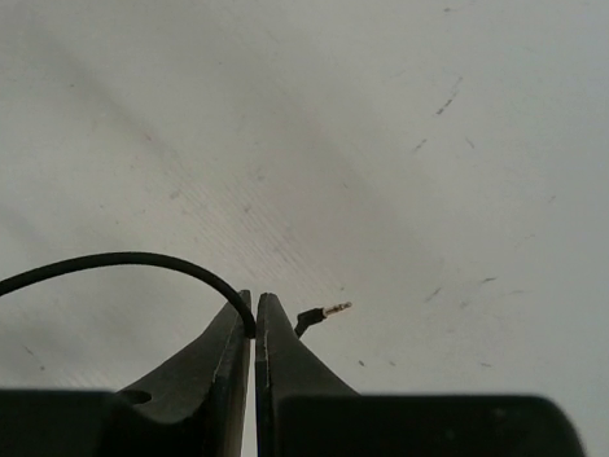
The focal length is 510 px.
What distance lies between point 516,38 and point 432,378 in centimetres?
24.9

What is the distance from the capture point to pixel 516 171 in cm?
36.8

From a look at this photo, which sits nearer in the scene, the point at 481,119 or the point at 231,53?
the point at 231,53

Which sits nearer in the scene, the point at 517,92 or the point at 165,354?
the point at 165,354

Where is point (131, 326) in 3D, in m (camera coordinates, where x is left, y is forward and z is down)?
(0.107, 0.306, 0.061)

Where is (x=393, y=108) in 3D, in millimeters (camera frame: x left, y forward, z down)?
(-60, 353, -82)

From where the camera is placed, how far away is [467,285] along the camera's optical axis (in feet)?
1.161

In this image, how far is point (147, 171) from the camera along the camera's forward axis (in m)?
0.316

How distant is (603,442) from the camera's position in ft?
1.203

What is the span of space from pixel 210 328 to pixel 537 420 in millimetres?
85

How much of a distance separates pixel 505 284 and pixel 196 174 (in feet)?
0.739

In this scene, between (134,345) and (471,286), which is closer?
(134,345)

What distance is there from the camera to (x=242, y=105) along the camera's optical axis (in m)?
0.332

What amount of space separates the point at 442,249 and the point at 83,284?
23.6cm

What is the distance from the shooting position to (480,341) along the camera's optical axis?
1.158 ft

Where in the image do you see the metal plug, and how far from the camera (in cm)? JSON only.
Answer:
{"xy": [320, 313], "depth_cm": 33.1}

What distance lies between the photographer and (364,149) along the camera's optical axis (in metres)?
0.346

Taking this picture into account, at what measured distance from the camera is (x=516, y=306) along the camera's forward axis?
36.0cm
